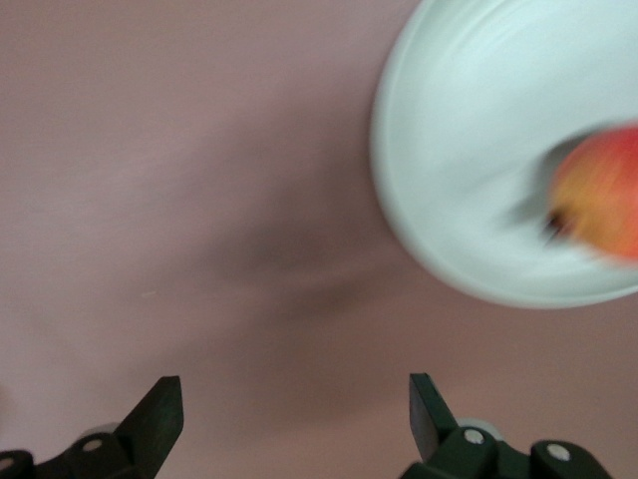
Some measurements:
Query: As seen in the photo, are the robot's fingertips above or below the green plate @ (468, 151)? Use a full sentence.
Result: In the photo, the robot's fingertips are below the green plate @ (468, 151).
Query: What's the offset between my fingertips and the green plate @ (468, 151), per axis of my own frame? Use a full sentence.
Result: My fingers reach the green plate @ (468, 151) once I move 10.5 centimetres right, 10.7 centimetres up and 9.2 centimetres forward.
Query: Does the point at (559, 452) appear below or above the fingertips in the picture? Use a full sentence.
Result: The point at (559, 452) appears below the fingertips in the picture.
